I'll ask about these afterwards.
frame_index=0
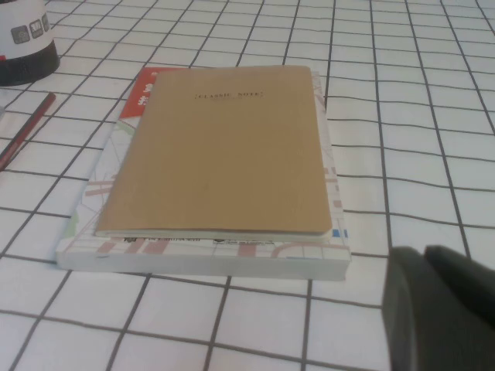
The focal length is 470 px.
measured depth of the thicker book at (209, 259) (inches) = 11.0
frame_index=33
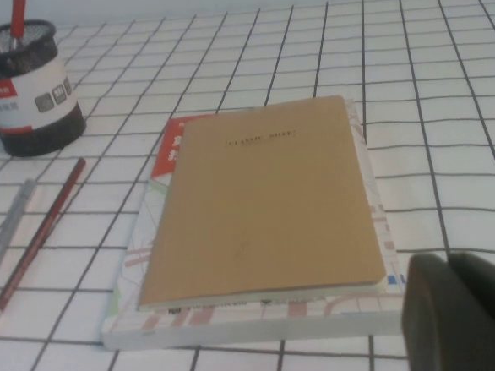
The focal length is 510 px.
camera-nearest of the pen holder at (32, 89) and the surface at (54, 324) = surface at (54, 324)
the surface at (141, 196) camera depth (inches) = 16.9
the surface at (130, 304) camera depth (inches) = 12.1
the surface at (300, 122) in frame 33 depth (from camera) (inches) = 16.9
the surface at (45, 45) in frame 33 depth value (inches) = 18.9
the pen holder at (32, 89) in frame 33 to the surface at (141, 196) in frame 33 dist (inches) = 6.2
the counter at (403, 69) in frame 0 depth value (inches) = 19.8
